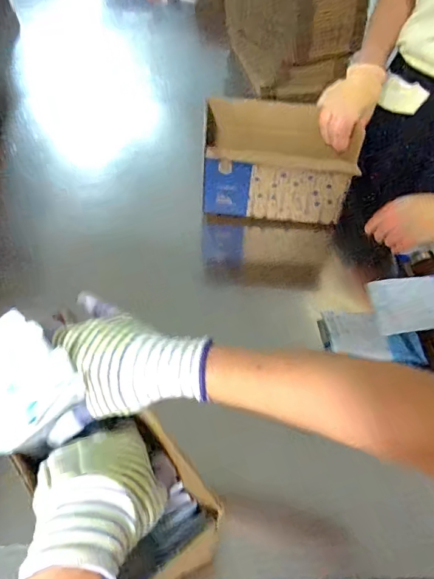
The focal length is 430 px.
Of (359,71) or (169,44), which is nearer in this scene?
(359,71)

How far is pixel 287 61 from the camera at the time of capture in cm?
102.7

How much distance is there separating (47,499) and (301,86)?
1.055 m

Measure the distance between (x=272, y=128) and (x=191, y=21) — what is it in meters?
1.568

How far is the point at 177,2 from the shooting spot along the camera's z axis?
1.901m

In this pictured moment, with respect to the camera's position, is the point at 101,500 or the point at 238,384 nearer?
the point at 101,500

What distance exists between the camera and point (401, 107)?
2.276 feet

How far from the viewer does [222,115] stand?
72.3cm

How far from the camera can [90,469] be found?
0.979ft

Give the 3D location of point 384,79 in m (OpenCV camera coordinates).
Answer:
(0.279, -0.350, 0.716)

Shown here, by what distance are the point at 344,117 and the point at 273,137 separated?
0.118 meters

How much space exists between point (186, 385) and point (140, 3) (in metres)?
2.053

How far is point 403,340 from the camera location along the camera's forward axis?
610 millimetres

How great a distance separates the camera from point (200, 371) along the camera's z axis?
323 millimetres

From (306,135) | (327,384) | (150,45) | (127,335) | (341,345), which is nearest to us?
(327,384)

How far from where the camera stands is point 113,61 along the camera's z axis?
6.892ft

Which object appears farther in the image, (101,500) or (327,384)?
(327,384)

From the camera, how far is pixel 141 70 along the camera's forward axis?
6.897ft

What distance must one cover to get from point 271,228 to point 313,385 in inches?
19.54

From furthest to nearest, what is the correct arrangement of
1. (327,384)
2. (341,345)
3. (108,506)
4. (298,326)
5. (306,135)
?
1. (298,326)
2. (306,135)
3. (341,345)
4. (327,384)
5. (108,506)

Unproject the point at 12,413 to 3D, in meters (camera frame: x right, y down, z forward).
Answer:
(-0.153, 0.093, 0.322)

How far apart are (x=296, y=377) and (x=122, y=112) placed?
2.260m

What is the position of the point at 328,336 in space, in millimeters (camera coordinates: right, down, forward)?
(160, 67, 616)
